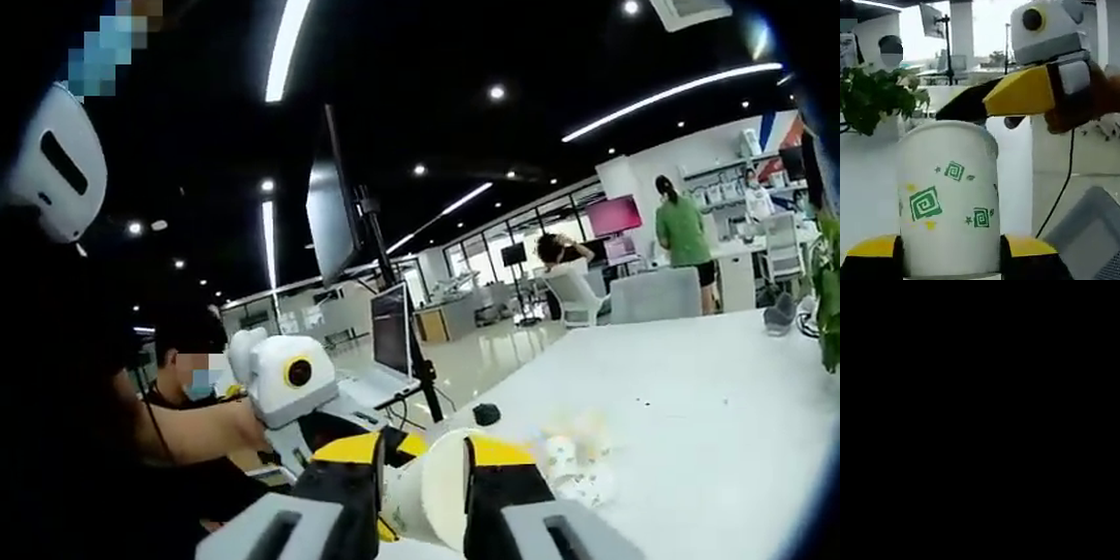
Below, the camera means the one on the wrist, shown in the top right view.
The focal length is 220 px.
In camera coordinates, the white paper cup at pixel (948, 196) has a depth of 98 millimeters.
Of pixel (904, 176) and the potted plant at pixel (874, 92), the one nearer the lens is pixel (904, 176).
The Euclidean distance from the white paper cup at pixel (948, 196) to the potted plant at pixel (874, 92) measures 708 millimeters.
